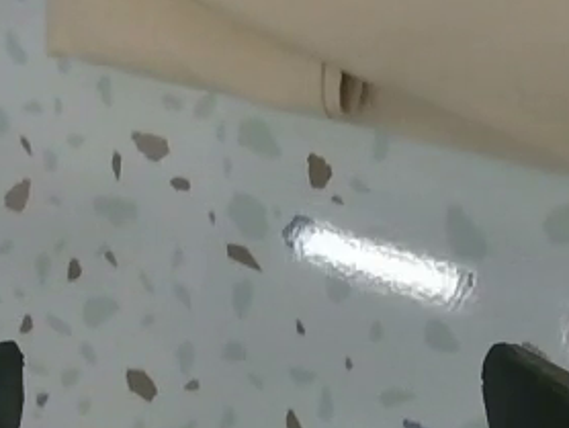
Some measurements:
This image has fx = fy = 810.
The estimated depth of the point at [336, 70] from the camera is 0.278 meters.
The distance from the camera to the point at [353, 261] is 0.316 meters.
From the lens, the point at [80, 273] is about 0.387 meters away.
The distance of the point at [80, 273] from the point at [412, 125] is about 0.182 meters.
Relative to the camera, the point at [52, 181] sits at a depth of 0.387 meters.
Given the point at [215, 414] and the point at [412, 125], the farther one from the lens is the point at [215, 414].
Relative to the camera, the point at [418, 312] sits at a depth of 0.306 meters.
